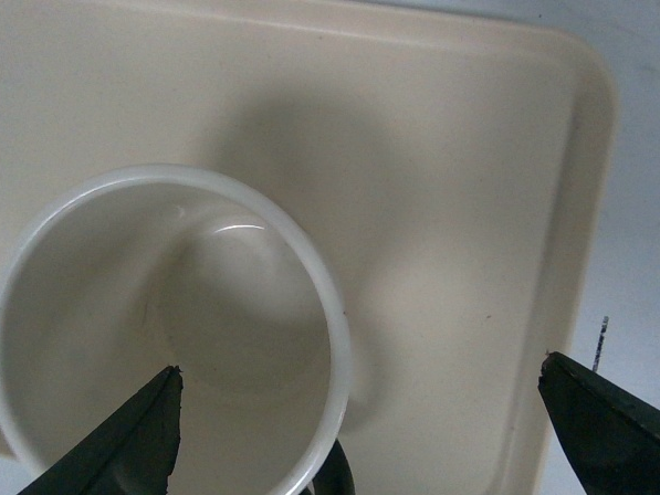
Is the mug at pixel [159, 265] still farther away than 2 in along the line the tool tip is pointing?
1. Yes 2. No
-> 1. Yes
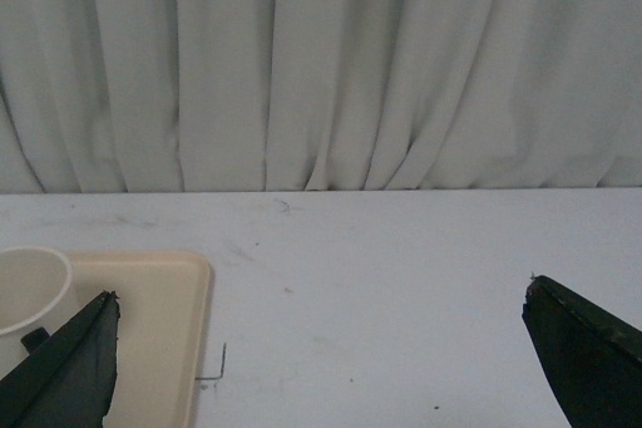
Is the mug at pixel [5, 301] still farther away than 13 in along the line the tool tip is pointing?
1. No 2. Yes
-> 1. No
